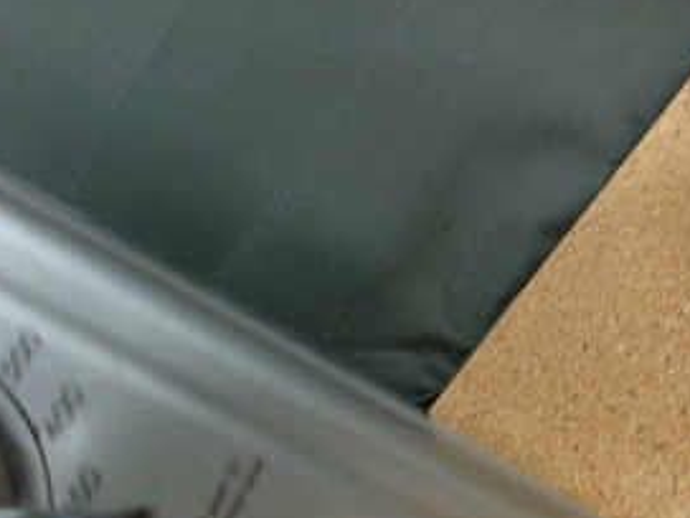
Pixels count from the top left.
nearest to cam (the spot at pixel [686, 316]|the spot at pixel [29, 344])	spot at pixel [29, 344]
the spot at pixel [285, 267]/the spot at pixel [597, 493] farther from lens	spot at pixel [285, 267]
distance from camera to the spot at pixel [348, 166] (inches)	14
